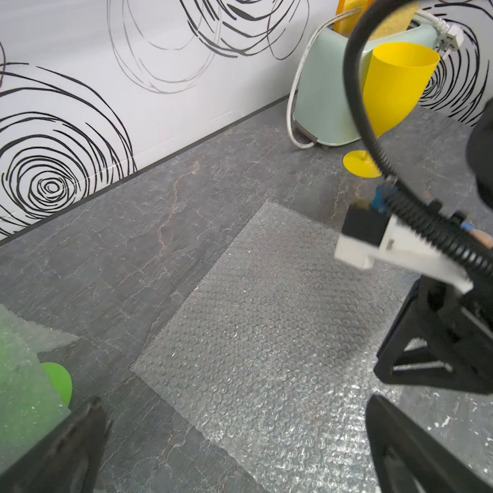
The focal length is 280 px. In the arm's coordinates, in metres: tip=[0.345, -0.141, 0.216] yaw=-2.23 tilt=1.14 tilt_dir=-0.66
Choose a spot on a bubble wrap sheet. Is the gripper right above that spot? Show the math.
Bubble wrap sheet: at (260, 360)
Going straight down, the gripper lands at: (235, 452)
Error right in the image ≈ 0.029 m
Error up in the image ≈ 0.080 m
Image right, in the arm's axes = (cos(yaw), sin(yaw)) = (cos(-2.23), sin(-2.23)) = (-0.612, -0.790)
Image up, in the arm's axes = (-sin(yaw), cos(yaw)) = (0.790, -0.612)
Move = error right × image right + error up × image up = 0.029 × (-0.612, -0.790) + 0.080 × (0.790, -0.612) = (0.045, -0.072) m
Goal = tip + move = (0.345, -0.141) + (0.045, -0.072) = (0.390, -0.213) m
Length of the move = √(0.045² + (-0.072)²) = 0.085 m
Lined up (within 0.02 m)? 0.085 ≥ 0.02, so no
